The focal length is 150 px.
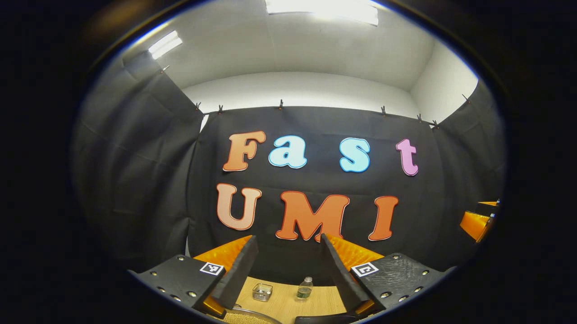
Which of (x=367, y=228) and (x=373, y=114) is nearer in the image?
(x=367, y=228)

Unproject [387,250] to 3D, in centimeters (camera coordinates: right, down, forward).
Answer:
(49.6, 48.8, 45.6)

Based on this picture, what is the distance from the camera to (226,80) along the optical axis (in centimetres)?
142.7

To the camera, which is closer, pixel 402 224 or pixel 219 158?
pixel 402 224

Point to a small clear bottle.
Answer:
[304, 288]

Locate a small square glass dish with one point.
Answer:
(262, 292)

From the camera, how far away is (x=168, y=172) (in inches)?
26.03

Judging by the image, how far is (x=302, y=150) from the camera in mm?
753

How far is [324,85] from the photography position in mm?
1326

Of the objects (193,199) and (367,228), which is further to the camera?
(193,199)

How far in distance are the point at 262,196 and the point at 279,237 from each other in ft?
0.808

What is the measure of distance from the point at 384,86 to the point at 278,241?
220.1cm

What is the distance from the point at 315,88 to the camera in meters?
1.322

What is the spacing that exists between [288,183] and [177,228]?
768mm

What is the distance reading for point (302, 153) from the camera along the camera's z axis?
0.746 m

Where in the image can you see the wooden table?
(289, 301)

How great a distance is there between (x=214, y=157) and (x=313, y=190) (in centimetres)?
65.6

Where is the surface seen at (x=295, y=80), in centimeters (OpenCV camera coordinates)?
(9.0, -105.8, 135.6)

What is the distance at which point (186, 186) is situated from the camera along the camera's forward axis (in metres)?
0.771

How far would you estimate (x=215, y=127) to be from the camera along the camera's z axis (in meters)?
0.938
